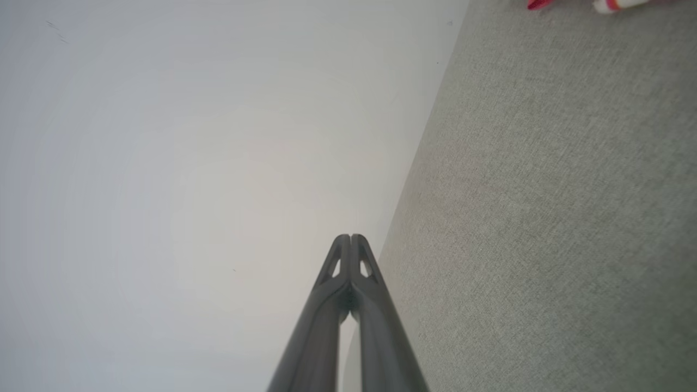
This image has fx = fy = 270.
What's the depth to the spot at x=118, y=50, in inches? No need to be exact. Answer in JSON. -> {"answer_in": 16}
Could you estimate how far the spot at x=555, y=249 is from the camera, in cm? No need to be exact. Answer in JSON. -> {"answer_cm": 14}
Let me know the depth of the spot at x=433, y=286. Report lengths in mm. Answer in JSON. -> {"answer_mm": 260}
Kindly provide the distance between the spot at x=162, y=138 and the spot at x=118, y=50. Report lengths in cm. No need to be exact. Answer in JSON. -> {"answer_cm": 15}
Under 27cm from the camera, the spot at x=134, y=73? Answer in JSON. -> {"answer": false}
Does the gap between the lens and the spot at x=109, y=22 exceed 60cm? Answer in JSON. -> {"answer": false}
